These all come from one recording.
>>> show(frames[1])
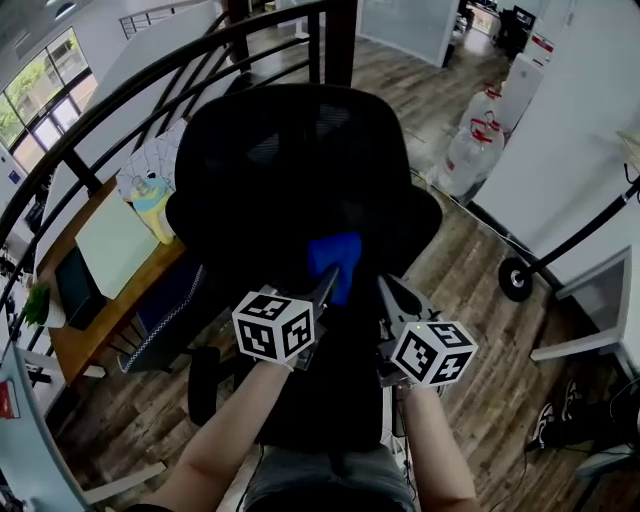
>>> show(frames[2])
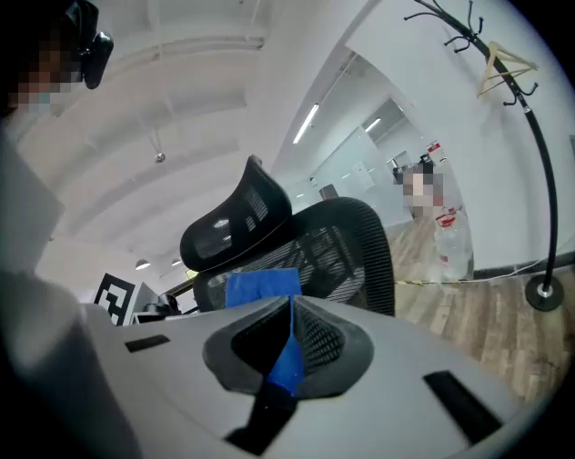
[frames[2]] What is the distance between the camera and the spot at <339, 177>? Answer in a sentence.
The spot at <339, 177> lies at roughly 3.56 meters from the camera.
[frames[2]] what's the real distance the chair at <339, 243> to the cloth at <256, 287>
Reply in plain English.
Straight-line distance, the chair at <339, 243> to the cloth at <256, 287>: 0.13 meters.
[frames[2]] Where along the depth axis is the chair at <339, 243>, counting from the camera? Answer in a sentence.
The photo places the chair at <339, 243> at a depth of 0.19 meters.
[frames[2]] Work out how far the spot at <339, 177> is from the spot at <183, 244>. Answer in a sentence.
The vector from the spot at <339, 177> to the spot at <183, 244> has a length of 3.96 meters.
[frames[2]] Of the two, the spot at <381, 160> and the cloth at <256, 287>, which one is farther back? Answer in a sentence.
Of the spot at <381, 160> and the cloth at <256, 287>, the one sitting further away is the spot at <381, 160>.
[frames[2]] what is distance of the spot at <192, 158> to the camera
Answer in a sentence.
The camera sees the spot at <192, 158> at a depth of 2.81 meters.
